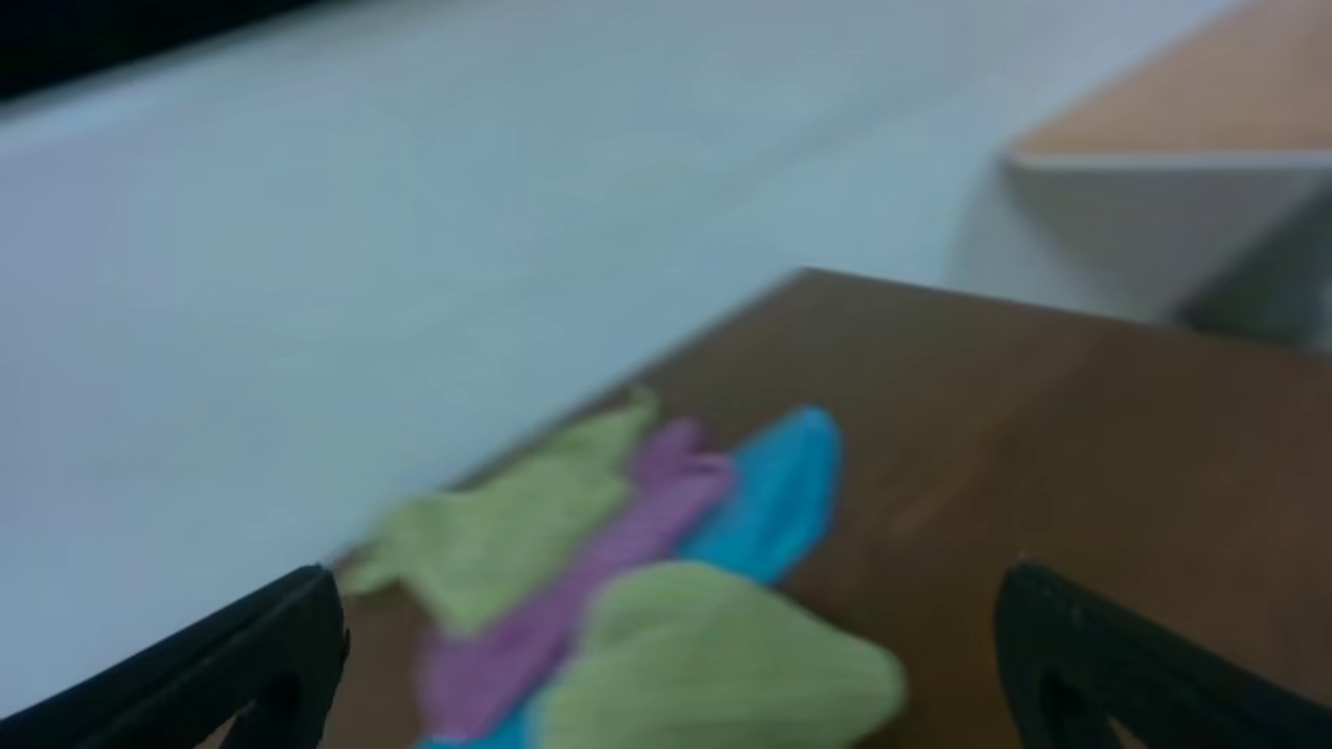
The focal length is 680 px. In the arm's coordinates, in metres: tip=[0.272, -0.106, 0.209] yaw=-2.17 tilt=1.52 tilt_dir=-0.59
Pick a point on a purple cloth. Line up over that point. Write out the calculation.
Purple cloth: at (479, 675)
Spot straight below the gripper: below the image
Gap right in the image ≈ -0.158 m
Gap up in the image ≈ 0.159 m
Image right, in the arm's axes = (cos(yaw), sin(yaw)) = (cos(-2.17), sin(-2.17)) = (-0.564, -0.826)
Image up, in the arm's axes = (-sin(yaw), cos(yaw)) = (0.826, -0.564)
Move = gap right × image right + gap up × image up = -0.158 × (-0.564, -0.826) + 0.159 × (0.826, -0.564) = (0.220, 0.041) m
New position = tip + move = (0.272, -0.106) + (0.220, 0.041) = (0.492, -0.065) m
Distance to move = √(0.220² + 0.041²) = 0.224 m
Already lined up (within 0.02 m)? 0.224 ≥ 0.02, so no
